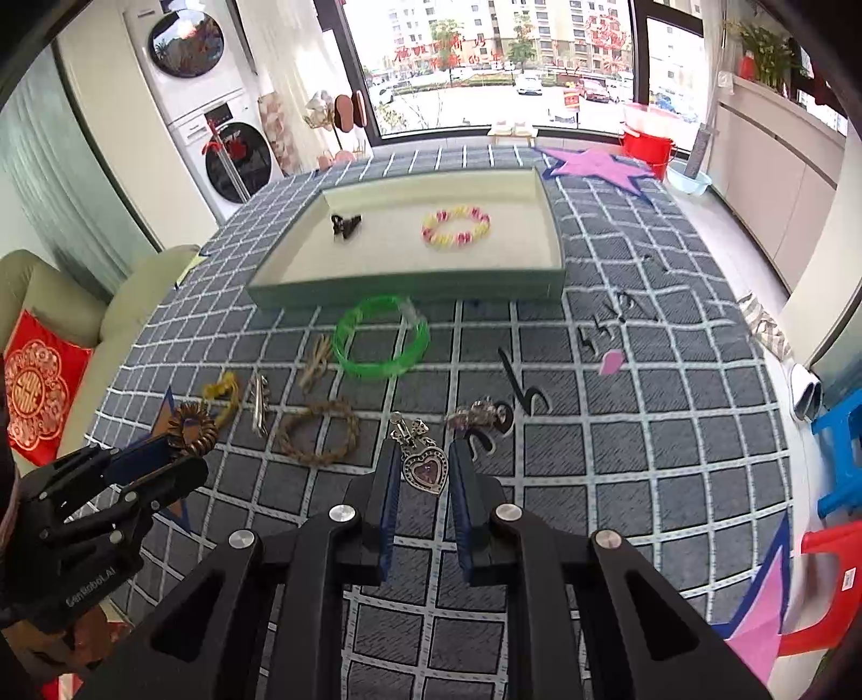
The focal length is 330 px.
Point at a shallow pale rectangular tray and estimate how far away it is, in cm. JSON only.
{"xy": [310, 268], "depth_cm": 33.6}
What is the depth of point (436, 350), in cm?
24.3
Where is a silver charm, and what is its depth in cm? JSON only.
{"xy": [426, 465], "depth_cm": 12.6}
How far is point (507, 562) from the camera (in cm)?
6.3
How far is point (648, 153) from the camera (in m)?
1.18
